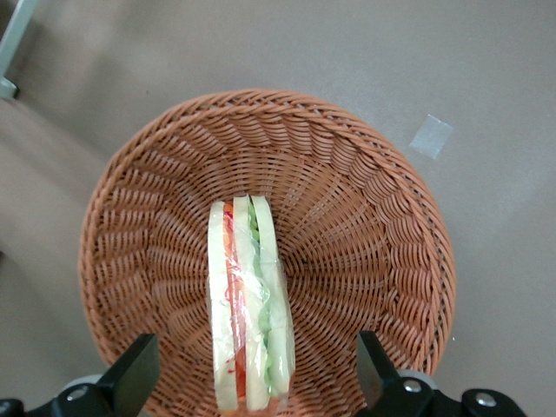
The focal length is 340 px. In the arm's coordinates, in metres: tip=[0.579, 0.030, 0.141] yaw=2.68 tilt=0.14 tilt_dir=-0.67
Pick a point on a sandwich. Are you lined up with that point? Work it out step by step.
Sandwich: pixel (248, 309)
Spot straight below the gripper: (277, 273)
Error right in the picture ~ -0.017 m
Error up in the picture ~ -0.017 m
Picture right, in the arm's axes = (cos(yaw), sin(yaw)) = (cos(2.68), sin(2.68)) = (-0.895, 0.445)
Picture up, in the arm's axes = (-sin(yaw), cos(yaw)) = (-0.445, -0.895)
Move = error right * picture right + error up * picture up = -0.017 * (-0.895, 0.445) + (-0.017) * (-0.445, -0.895) = (0.023, 0.008) m
Target = tip + move = (0.579, 0.030) + (0.023, 0.008) = (0.602, 0.038) m
Length of the move = sqrt(0.023**2 + 0.008**2) = 0.024 m
Lined up (within 0.02 m)? 0.024 >= 0.02, so no
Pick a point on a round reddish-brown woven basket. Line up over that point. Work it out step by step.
Round reddish-brown woven basket: pixel (365, 218)
Spot straight below the gripper: (277, 273)
Error right in the picture ~ 0.066 m
Error up in the picture ~ 0.031 m
Picture right, in the arm's axes = (cos(yaw), sin(yaw)) = (cos(2.68), sin(2.68)) = (-0.895, 0.445)
Picture up, in the arm's axes = (-sin(yaw), cos(yaw)) = (-0.445, -0.895)
Move = error right * picture right + error up * picture up = 0.066 * (-0.895, 0.445) + 0.031 * (-0.445, -0.895) = (-0.073, 0.002) m
Target = tip + move = (0.579, 0.030) + (-0.073, 0.002) = (0.506, 0.032) m
Length of the move = sqrt((-0.073)**2 + 0.002**2) = 0.073 m
Lined up to begin with (within 0.02 m)? 0.073 >= 0.02, so no
